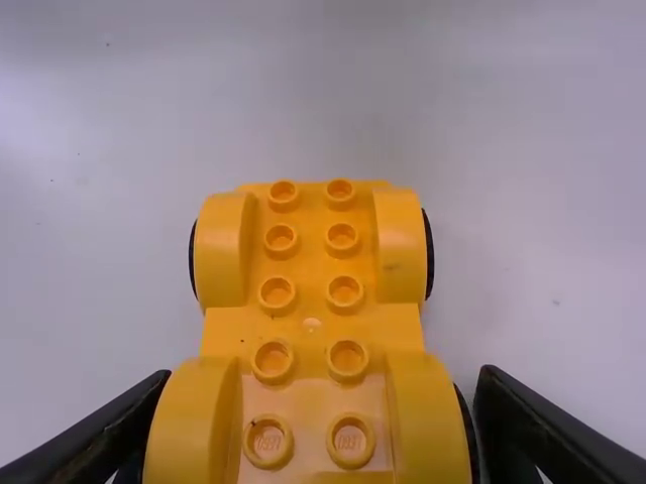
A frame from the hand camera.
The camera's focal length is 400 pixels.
**What side-to-side motion aligns the claw with the car at (312,292)? Answer in a sentence.**
Laterally, the car at (312,292) lies away from the gripper tips by 0.004 m left.

